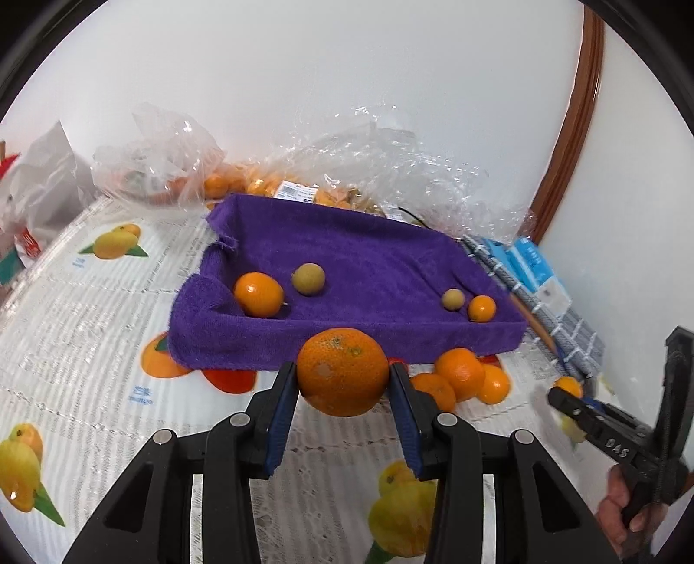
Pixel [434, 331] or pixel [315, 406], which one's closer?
pixel [315, 406]
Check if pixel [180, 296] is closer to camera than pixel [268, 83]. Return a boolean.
true
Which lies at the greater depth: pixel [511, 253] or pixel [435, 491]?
pixel [511, 253]
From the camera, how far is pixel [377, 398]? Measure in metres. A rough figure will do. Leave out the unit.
0.11
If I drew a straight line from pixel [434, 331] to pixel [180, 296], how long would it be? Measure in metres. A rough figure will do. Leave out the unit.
0.18
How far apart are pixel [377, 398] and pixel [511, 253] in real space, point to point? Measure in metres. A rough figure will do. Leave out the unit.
0.50
